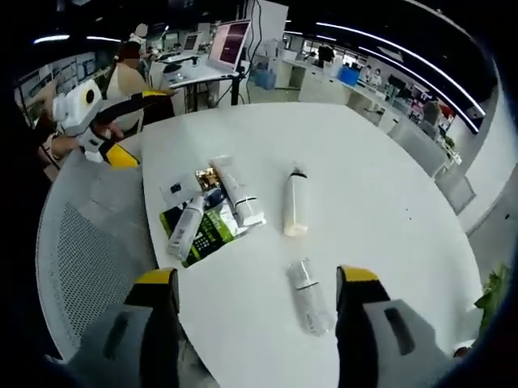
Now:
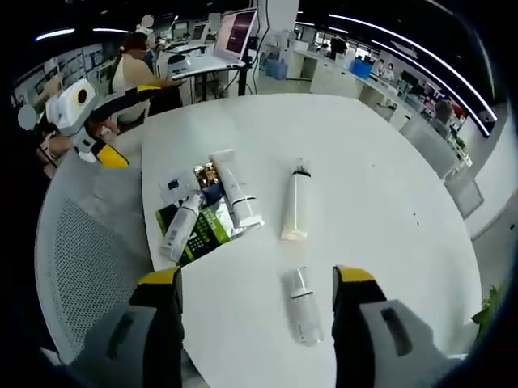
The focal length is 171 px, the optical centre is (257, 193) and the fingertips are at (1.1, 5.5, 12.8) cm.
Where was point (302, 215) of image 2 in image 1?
[301, 213]
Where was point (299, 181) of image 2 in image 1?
[297, 182]
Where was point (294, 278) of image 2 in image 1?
[298, 271]
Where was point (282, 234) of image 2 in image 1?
[283, 231]
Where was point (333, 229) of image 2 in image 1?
[330, 226]
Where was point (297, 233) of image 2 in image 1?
[297, 228]
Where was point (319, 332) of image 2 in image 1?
[328, 322]
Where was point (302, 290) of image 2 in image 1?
[307, 282]
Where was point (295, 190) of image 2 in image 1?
[293, 190]
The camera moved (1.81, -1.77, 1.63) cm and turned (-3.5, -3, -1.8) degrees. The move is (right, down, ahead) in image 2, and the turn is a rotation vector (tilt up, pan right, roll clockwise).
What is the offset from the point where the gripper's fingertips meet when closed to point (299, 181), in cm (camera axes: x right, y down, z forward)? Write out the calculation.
Same point in image 1: (297, 182)
Lens distortion: small
Without the rotation = (297, 182) rotated by (3.5, 3, 1.8) degrees = (307, 173)
Parallax in x = 307 - 299 = 8 px, too small to triangulate
Depth: about 29.7 cm
Right of the camera: about 7.5 cm
Down from the camera: about -2.1 cm
From the fingertips = (right, down, depth) - fingertips = (7.5, -2.1, 29.7) - (1.1, 5.5, 12.8) = (6.4, -7.6, 16.9) cm
Between the fingers? no
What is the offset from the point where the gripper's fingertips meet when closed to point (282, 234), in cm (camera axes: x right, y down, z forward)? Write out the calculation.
Same point in image 1: (283, 231)
Lens distortion: small
Without the rotation = (283, 231) rotated by (3.5, 3, 1.8) degrees = (291, 221)
Parallax in y = 221 - 234 = -13 px
Pixels from centre = 221 - 193 = 28 px
Depth = (focal length * move down - pixels from centre * move ahead) / parallax = (171 * (-1.77) - 28 * 1.63) / (-13) = (-302.67 - 45.64) / (-13) = -348.31 / (-13) = 26.8 cm
Right of the camera: about 3.9 cm
Down from the camera: about 6.7 cm
From the fingertips = (right, down, depth) - fingertips = (3.9, 6.7, 26.8) - (1.1, 5.5, 12.8) = (2.8, 1.2, 14.0) cm
Between the fingers? no
